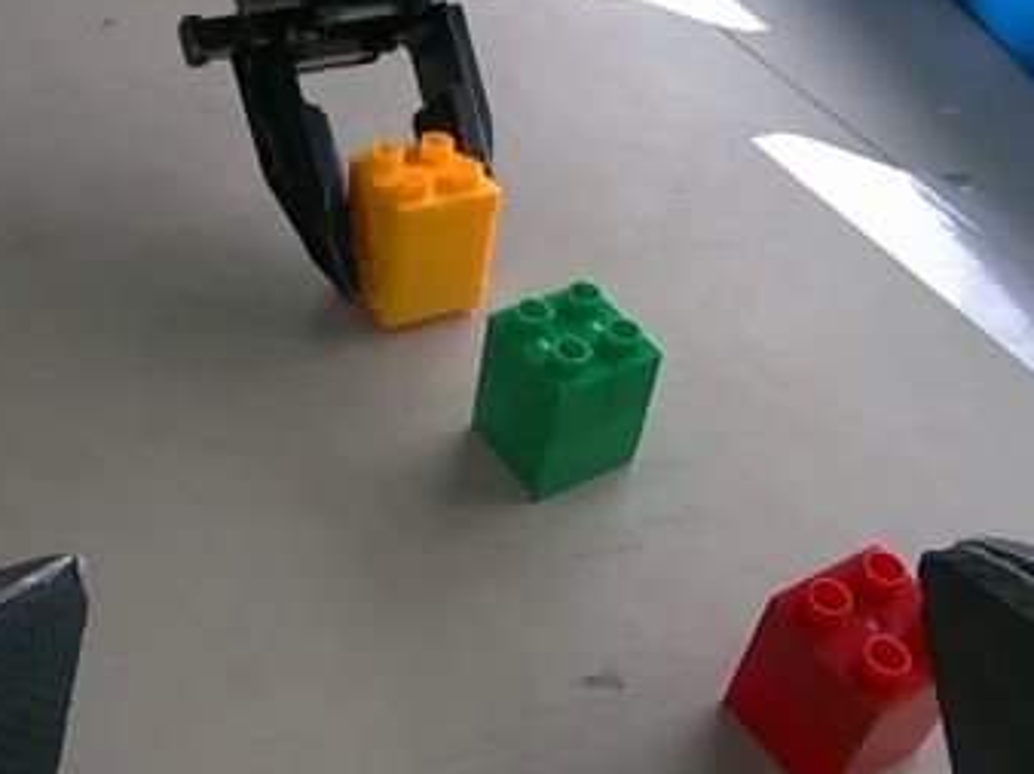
Input: Does the red cube at 833,677 need to be pushed right or left to be horizontally centred in the photo?
Output: left
Input: Answer right or left: where is the yellow brick at 426,203 relative to the red cube at 833,677 in the photo?
Output: left
Input: Is the yellow brick at 426,203 under 6.9 cm across? Yes or no?
Output: Yes.
